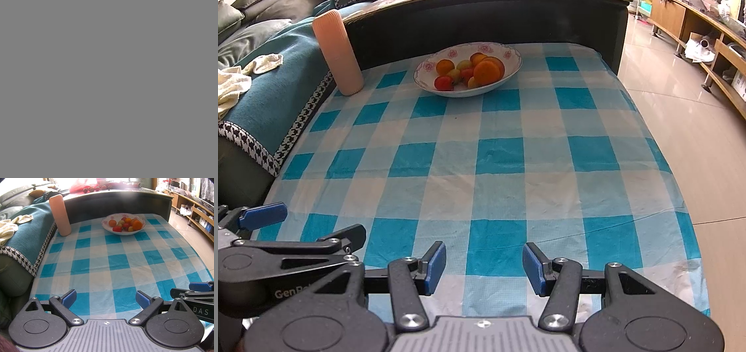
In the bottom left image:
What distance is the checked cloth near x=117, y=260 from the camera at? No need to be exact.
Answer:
29 cm
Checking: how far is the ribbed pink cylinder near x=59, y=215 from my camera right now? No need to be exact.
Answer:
32 cm
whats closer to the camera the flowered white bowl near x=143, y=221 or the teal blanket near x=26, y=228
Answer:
the teal blanket
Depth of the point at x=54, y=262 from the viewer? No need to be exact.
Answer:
31 cm
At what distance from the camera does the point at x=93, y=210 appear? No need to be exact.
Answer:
43 cm
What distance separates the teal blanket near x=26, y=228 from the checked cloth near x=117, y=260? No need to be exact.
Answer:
32 cm
